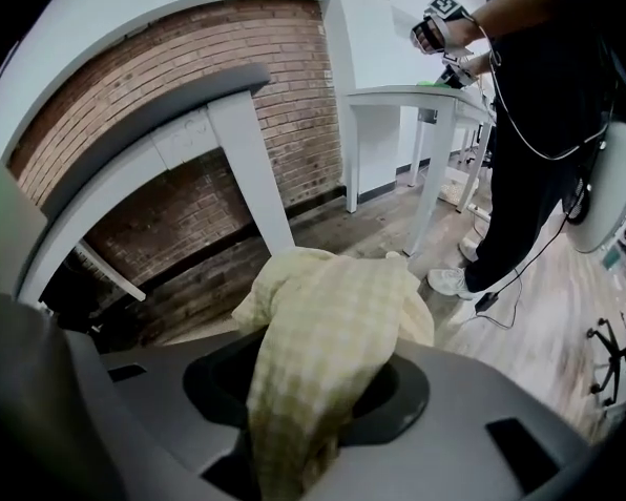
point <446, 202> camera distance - 1025 millimetres
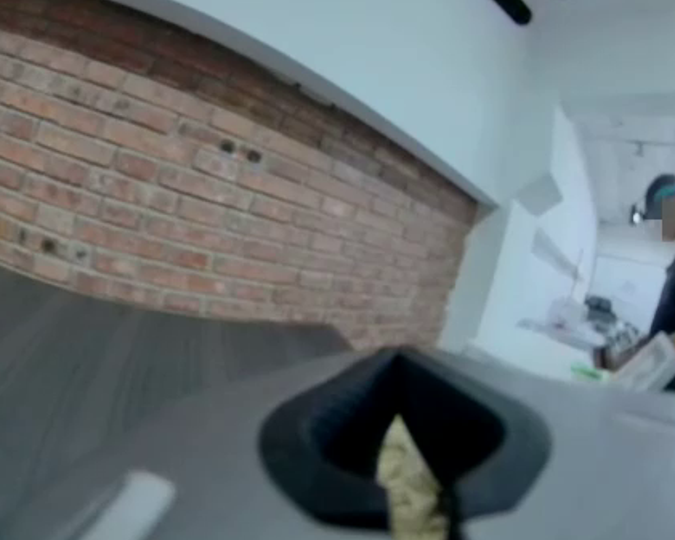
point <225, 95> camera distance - 493 millimetres
